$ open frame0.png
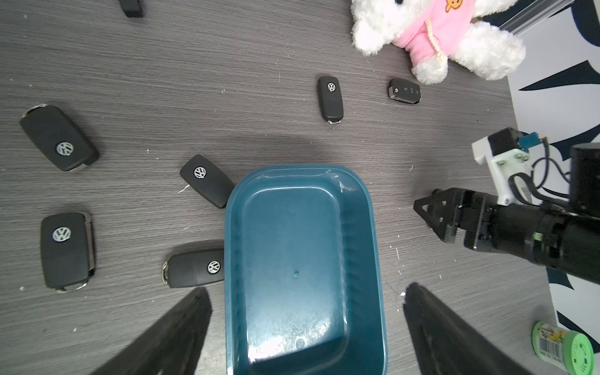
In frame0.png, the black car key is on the left.
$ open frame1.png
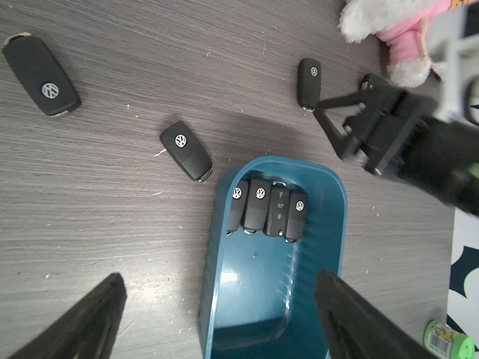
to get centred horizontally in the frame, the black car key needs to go right.
